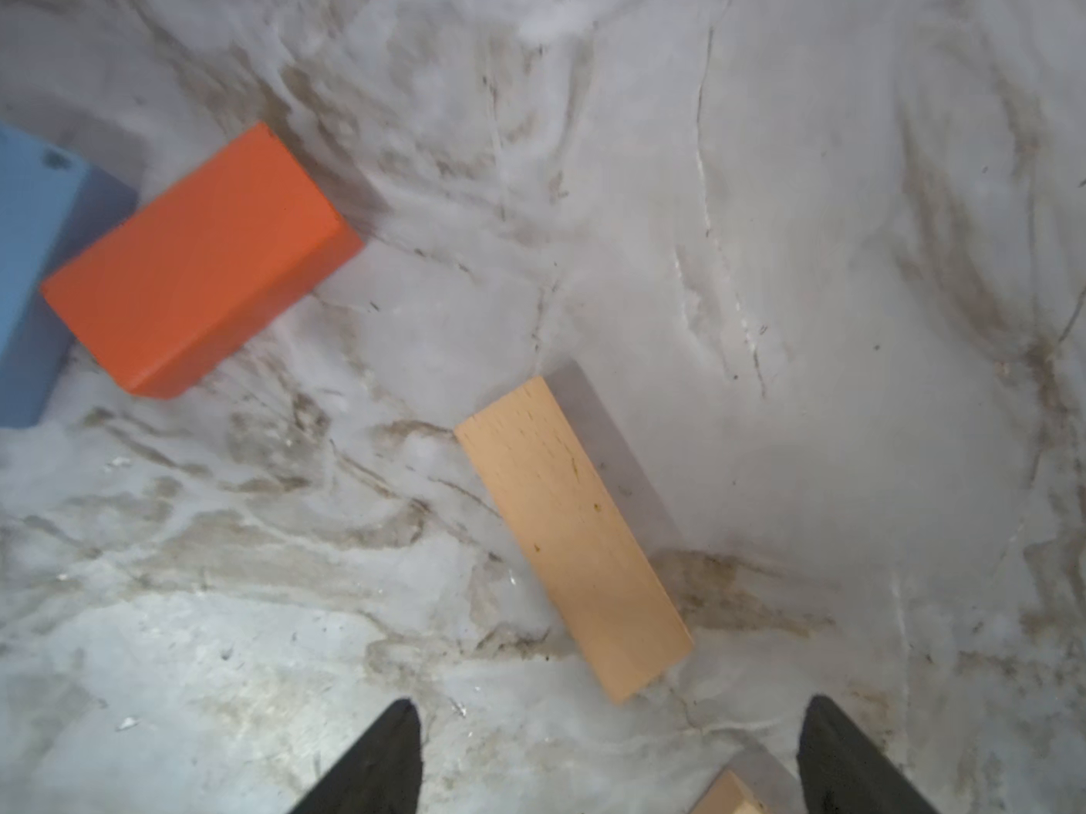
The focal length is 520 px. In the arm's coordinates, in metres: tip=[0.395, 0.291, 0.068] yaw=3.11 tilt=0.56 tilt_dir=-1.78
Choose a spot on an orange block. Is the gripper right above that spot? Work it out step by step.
Orange block: at (234, 243)
Spot straight below the gripper: (591, 662)
Gap right in the picture ~ -0.083 m
Gap up in the picture ~ 0.092 m
Picture right, in the arm's axes = (cos(yaw), sin(yaw)) = (cos(3.11), sin(3.11)) = (-1.000, 0.032)
Picture up, in the arm's axes = (-sin(yaw), cos(yaw)) = (-0.032, -1.000)
Move = gap right * picture right + gap up * picture up = -0.083 * (-1.000, 0.032) + 0.092 * (-0.032, -1.000) = (0.080, -0.095) m
Target = tip + move = (0.395, 0.291) + (0.080, -0.095) = (0.475, 0.196) m
Length of the move = sqrt(0.080**2 + (-0.095)**2) = 0.124 m
Lined up (within 0.02 m)? 0.124 >= 0.02, so no
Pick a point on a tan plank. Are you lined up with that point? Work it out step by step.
Tan plank: at (523, 448)
Spot straight below the gripper: (591, 662)
Gap right in the picture ~ -0.018 m
Gap up in the picture ~ 0.049 m
Picture right, in the arm's axes = (cos(yaw), sin(yaw)) = (cos(3.11), sin(3.11)) = (-1.000, 0.032)
Picture up, in the arm's axes = (-sin(yaw), cos(yaw)) = (-0.032, -1.000)
Move = gap right * picture right + gap up * picture up = -0.018 * (-1.000, 0.032) + 0.049 * (-0.032, -1.000) = (0.016, -0.050) m
Target = tip + move = (0.395, 0.291) + (0.016, -0.050) = (0.411, 0.241) m
Length of the move = sqrt(0.016**2 + (-0.050)**2) = 0.052 m
Lined up (within 0.02 m)? 0.052 >= 0.02, so no
